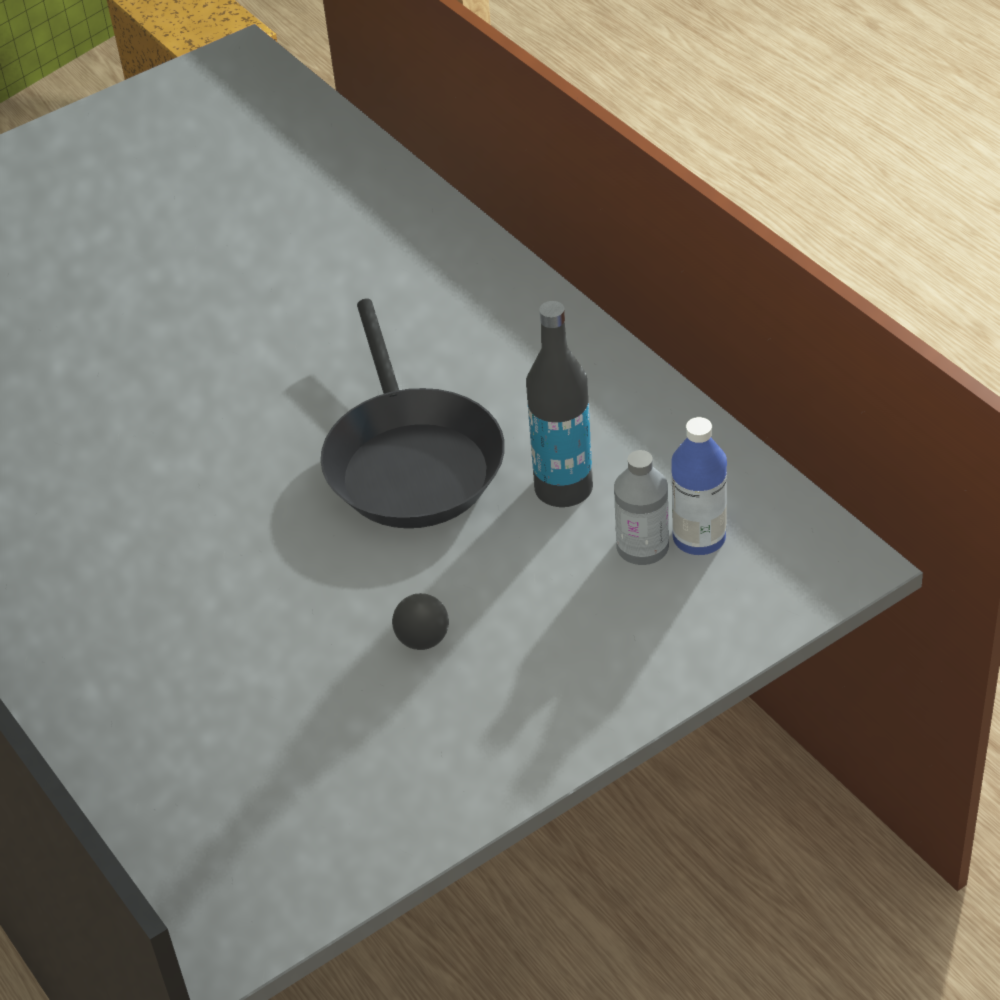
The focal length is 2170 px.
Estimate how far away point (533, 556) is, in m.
2.72
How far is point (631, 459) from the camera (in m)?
2.61
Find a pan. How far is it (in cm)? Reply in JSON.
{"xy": [410, 448], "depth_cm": 286.6}
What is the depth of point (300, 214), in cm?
324.3
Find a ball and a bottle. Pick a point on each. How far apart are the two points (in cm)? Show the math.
Ball: pixel (420, 621), depth: about 257.6 cm
Bottle: pixel (641, 511), depth: about 262.9 cm
Gap in the image plane: about 29.7 cm
Depth gap = 262.9 - 257.6 = 5.3 cm
Distance = sqrt(gap in the image plane^2 + depth gap^2) = sqrt(29.7^2 + 5.3^2) = 30.2 cm
